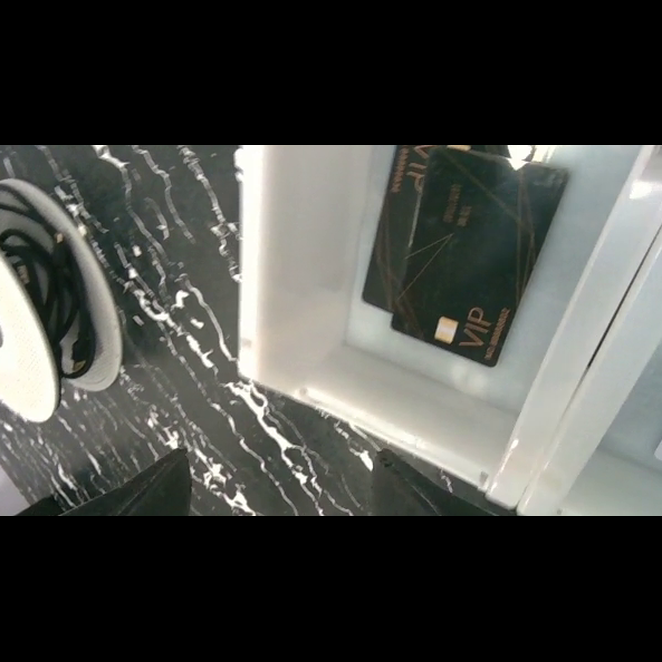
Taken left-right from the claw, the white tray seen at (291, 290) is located 0.005 m right.
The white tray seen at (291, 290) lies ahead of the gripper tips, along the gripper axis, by 0.081 m.
